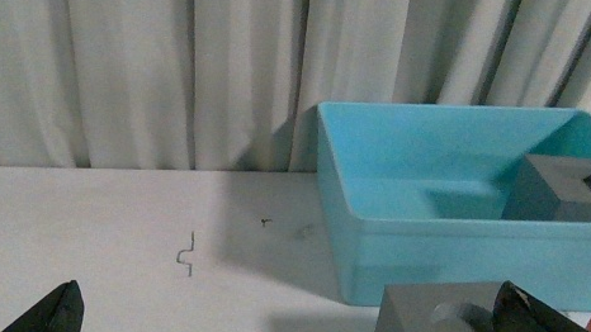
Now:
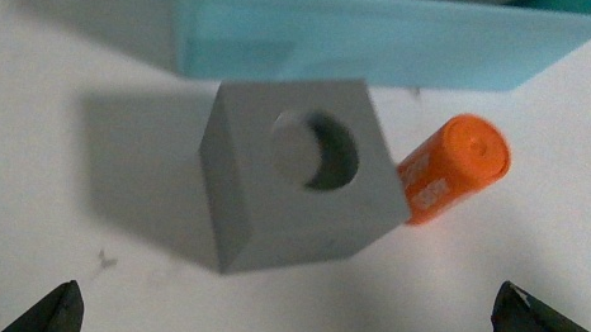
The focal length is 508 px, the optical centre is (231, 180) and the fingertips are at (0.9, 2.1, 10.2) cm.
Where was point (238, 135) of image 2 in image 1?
[406, 318]
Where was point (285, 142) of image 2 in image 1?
[446, 329]
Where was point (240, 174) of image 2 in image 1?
out of view
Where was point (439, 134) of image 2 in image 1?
[590, 325]
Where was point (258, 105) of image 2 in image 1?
[418, 298]
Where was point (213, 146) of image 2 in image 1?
out of view
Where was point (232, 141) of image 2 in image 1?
[401, 323]
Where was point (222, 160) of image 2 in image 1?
out of view
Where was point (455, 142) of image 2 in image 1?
out of view
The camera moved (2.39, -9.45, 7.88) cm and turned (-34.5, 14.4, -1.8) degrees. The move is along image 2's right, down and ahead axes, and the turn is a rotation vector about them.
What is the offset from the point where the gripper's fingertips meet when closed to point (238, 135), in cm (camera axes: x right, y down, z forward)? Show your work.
Same point in image 1: (406, 318)
Lens distortion: small
Corrected for the turn = (406, 318) rotated by (34.5, -14.4, 1.8) degrees = (271, 5)
Disparity in y = 5 − 135 = -130 px
Pixels from centre = 5 − 180 = -175 px
Depth = (focal length × move down − pixels from centre × move ahead) ÷ disparity = (508 × (-9.45) − (-175) × 7.88) ÷ (-130) = (-4800.6 − (-1379)) ÷ (-130) = -3421.6 ÷ (-130) = 26.3 cm
Right of the camera = (x − centre x) × depth ÷ focal length = (238 − 231) × 26.3 ÷ 508 = 0.4 cm
Down from the camera = (y − centre y) × depth ÷ focal length = (135 − 180) × 26.3 ÷ 508 = -2.3 cm
From the fingertips = (right, down, depth) − fingertips = (0.4, -2.3, 26.3) − (0.9, 2.1, 10.2) = (-0.5, -4.4, 16.1) cm
If I closed now, would that point be between the fingertips? no
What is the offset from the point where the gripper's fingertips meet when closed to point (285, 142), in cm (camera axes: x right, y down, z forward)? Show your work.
Same point in image 1: (446, 329)
Lens distortion: small
Corrected for the turn = (446, 329) rotated by (34.5, -14.4, 1.8) degrees = (305, 17)
Disparity in y = 17 − 142 = -125 px
Pixels from centre = 17 − 180 = -163 px
Depth = (focal length × move down − pixels from centre × move ahead) ÷ disparity = (508 × (-9.45) − (-163) × 7.88) ÷ (-125) = (-4800.6 − (-1284.44)) ÷ (-125) = -3516.16 ÷ (-125) = 28.1 cm
Right of the camera = (x − centre x) × depth ÷ focal length = (285 − 231) × 28.1 ÷ 508 = 3.0 cm
Down from the camera = (y − centre y) × depth ÷ focal length = (142 − 180) × 28.1 ÷ 508 = -2.1 cm
From the fingertips = (right, down, depth) − fingertips = (3.0, -2.1, 28.1) − (0.9, 2.1, 10.2) = (2.1, -4.2, 17.9) cm
If I closed now, would that point be between the fingertips? no
